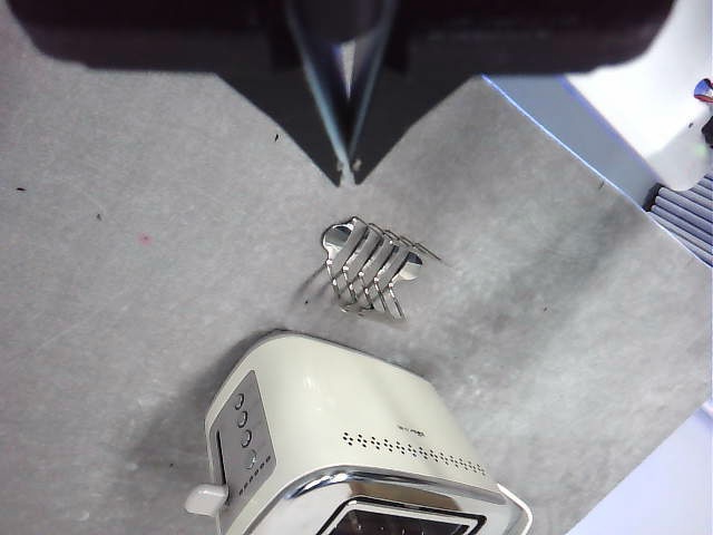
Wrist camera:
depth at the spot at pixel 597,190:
21 inches
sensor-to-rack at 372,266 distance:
19 inches
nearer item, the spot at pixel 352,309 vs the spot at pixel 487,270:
The spot at pixel 352,309
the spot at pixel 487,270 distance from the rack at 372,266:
5 inches
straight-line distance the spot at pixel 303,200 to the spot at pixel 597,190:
13 inches
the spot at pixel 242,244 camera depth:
17 inches
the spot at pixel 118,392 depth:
18 inches
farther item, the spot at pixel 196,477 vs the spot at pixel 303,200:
The spot at pixel 196,477
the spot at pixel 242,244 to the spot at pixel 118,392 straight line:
7 inches
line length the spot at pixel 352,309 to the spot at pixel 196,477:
11 inches
